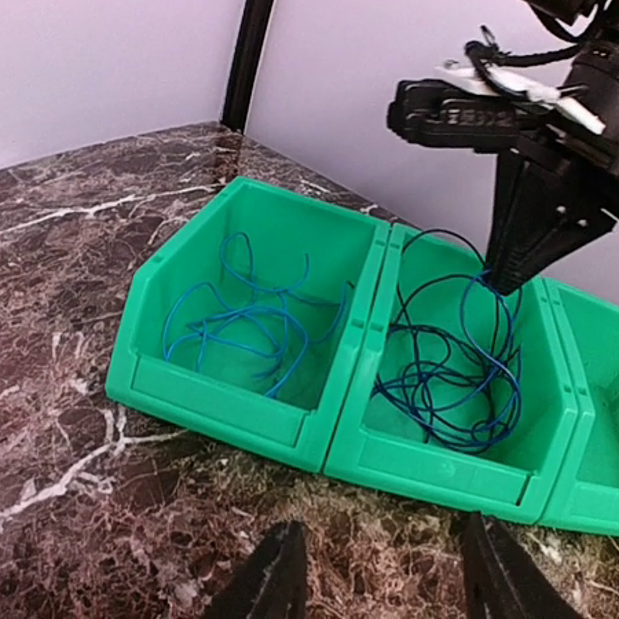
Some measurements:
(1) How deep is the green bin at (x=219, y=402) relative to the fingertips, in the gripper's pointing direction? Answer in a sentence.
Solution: Along the gripper's pointing direction, the green bin at (x=219, y=402) lies ahead of the fingertips by 116 millimeters.
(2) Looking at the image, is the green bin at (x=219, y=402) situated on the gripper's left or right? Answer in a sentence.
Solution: In the photo, the green bin at (x=219, y=402) is found to the left of the gripper.
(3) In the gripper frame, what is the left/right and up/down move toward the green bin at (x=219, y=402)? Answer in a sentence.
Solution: Aligning the claw with the green bin at (x=219, y=402) in gripper coordinates takes 80 millimeters to the left and 52 millimeters down.
